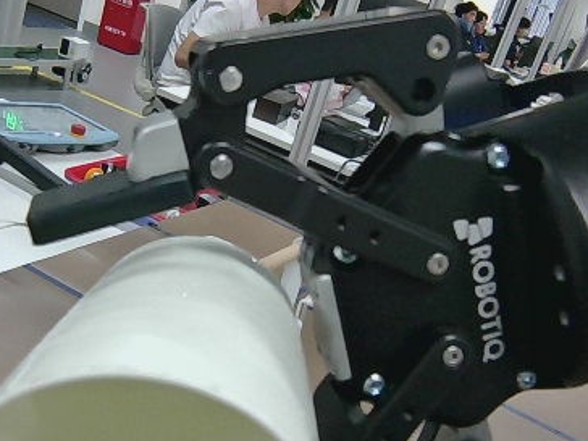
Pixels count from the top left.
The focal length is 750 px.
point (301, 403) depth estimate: 0.158 m
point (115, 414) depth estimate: 0.189 m
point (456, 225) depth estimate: 0.186 m
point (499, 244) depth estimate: 0.189 m
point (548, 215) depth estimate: 0.180 m
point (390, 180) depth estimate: 0.184 m
